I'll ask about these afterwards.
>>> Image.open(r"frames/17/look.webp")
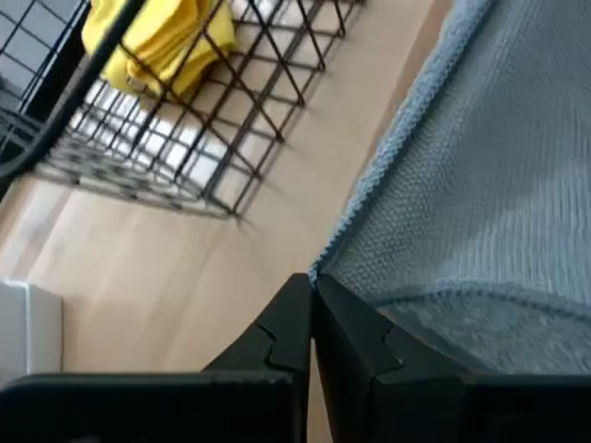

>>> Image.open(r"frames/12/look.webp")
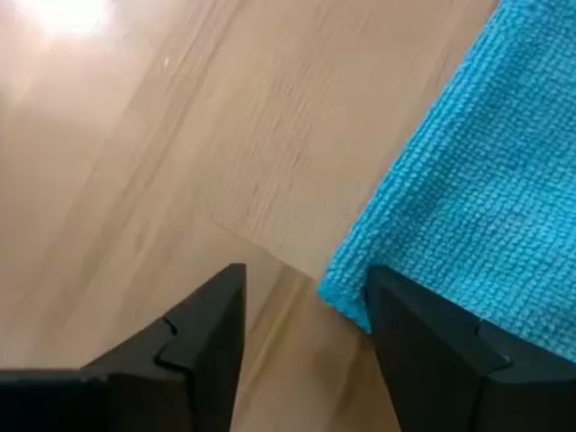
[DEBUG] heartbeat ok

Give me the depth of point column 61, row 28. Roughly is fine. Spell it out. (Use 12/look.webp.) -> one hundred fifty-four millimetres
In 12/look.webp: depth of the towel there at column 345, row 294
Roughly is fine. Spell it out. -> one hundred nine millimetres
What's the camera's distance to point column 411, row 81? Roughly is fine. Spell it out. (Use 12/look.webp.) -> one hundred eighteen millimetres
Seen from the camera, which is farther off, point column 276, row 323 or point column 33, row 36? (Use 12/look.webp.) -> point column 33, row 36
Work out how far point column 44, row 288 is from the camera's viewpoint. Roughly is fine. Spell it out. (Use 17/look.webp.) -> two hundred eighty-two millimetres
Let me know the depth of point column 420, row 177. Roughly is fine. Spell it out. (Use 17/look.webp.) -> one hundred thirty-two millimetres
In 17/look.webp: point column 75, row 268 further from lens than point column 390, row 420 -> yes
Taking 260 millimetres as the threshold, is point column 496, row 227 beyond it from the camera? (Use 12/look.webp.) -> no
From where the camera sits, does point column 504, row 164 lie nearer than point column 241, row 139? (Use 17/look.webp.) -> yes
